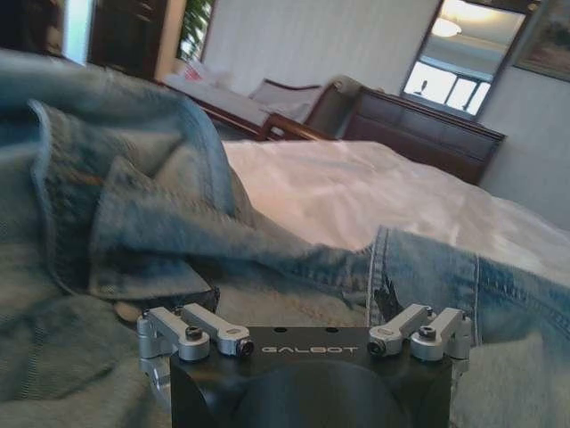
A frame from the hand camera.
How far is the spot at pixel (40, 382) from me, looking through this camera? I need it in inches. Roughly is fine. 6 inches.
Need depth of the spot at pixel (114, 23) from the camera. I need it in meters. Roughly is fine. It's roughly 4.02 meters from the lens.
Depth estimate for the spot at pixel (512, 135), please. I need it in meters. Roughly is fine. The depth is 2.86 meters.
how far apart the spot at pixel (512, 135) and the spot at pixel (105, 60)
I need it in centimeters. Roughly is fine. 436 centimeters
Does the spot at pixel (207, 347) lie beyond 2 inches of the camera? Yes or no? Yes.
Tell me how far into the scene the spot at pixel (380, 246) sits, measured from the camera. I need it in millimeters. The spot at pixel (380, 246) sits about 295 millimeters away.
